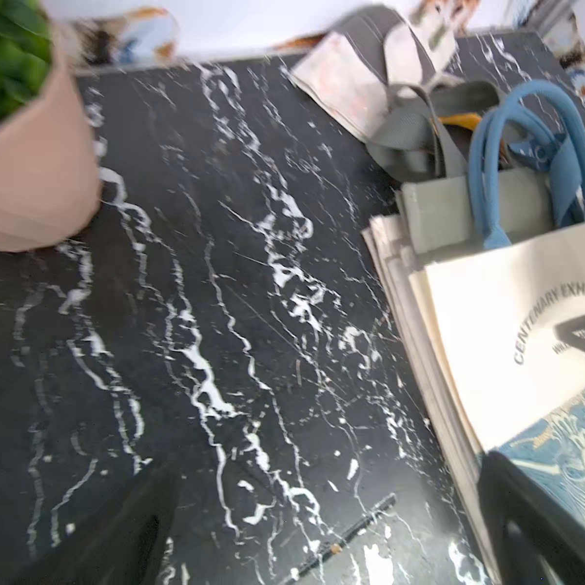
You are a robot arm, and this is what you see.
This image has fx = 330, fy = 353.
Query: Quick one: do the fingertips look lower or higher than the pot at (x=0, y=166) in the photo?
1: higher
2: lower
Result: 2
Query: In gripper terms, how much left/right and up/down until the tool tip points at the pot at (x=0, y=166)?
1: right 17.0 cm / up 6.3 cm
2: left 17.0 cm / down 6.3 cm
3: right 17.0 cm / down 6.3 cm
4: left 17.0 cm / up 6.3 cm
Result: 4
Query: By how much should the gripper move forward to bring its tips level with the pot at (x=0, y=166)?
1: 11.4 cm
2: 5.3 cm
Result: 1
